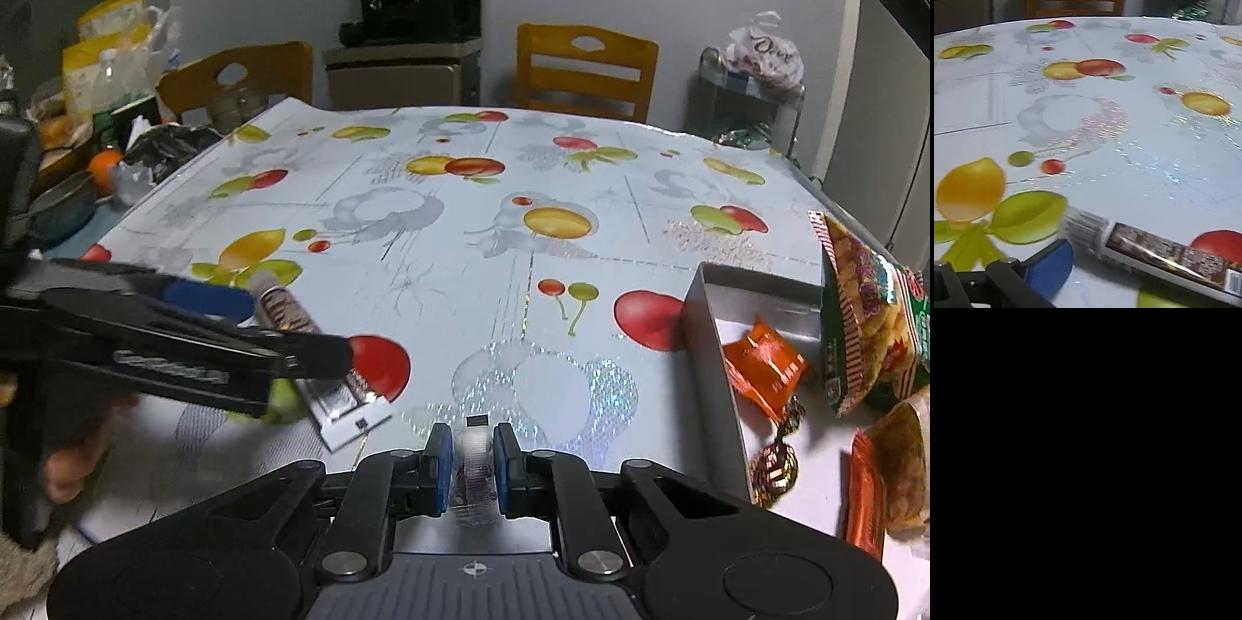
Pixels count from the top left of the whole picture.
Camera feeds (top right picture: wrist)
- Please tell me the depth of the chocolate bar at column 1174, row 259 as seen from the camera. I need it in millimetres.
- 143 mm
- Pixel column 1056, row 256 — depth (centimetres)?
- 13.1 cm
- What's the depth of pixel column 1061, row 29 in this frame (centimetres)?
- 51.8 cm
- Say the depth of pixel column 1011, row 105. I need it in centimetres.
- 29.7 cm
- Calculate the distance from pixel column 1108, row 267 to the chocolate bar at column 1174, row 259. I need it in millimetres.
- 37 mm
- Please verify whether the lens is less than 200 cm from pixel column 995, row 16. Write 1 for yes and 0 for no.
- 1
